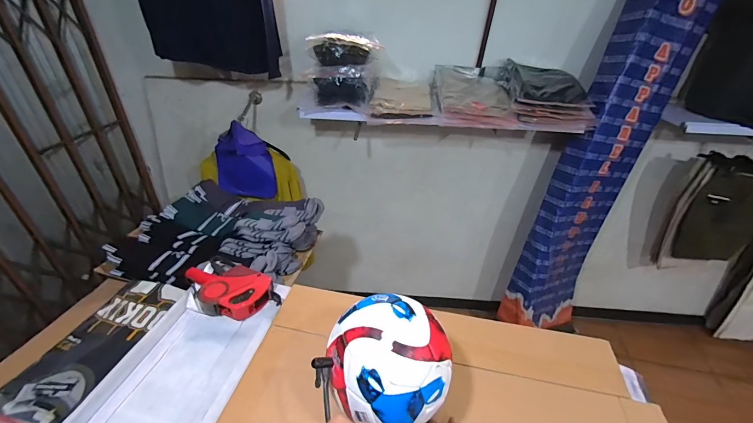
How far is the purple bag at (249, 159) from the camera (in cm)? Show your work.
Endpoints: (239, 122), (240, 196)
Real size ≈ 32.5 cm
Size in pixels = √((240 − 239)² + (196 − 122)²) = 74 px
Focal length ≈ 330 px
Distance = focal length × real size ÷ size in pixels = 330 × 32.5 ÷ 74 = 144.9 cm
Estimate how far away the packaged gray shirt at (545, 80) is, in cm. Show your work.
Endpoints: (504, 78), (587, 96)
Real size ≈ 34.4 cm
Size in pixels = √((587 − 504)² + (96 − 78)²) = 85 px
Distance = focal length × real size ÷ size in pixels = 330 × 34.4 ÷ 85 = 133.6 cm
